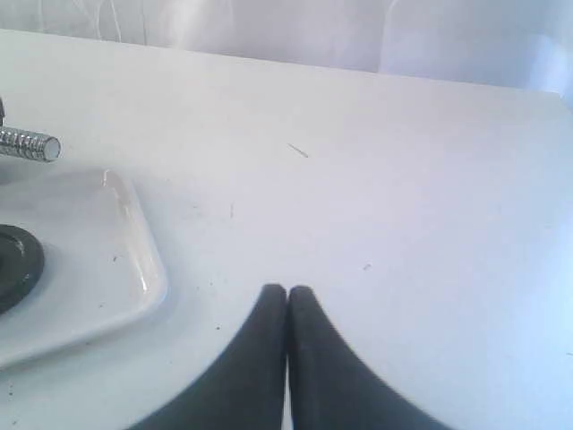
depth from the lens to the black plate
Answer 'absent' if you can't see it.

315 mm

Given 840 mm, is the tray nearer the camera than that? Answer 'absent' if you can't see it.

Yes

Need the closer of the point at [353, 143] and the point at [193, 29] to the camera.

The point at [353, 143]

